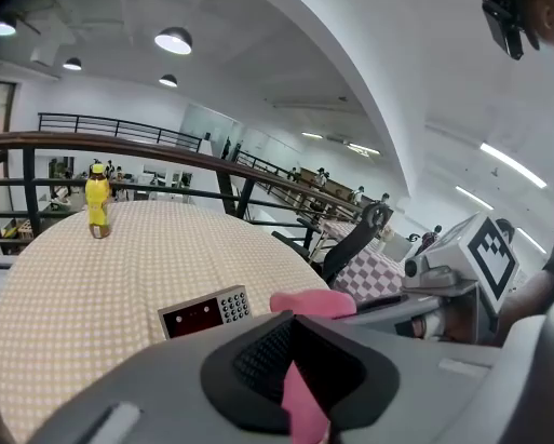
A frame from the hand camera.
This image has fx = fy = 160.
### How far back from the lens is the spot at 165,246?
A: 500 mm B: 710 mm
A

### In terms of depth, which comes first from the camera: the spot at 156,294 or the spot at 410,116?
A: the spot at 410,116 B: the spot at 156,294
B

### How far does the camera sit from the spot at 422,172?
A: 9321 mm B: 4831 mm C: 2504 mm D: 1298 mm
B

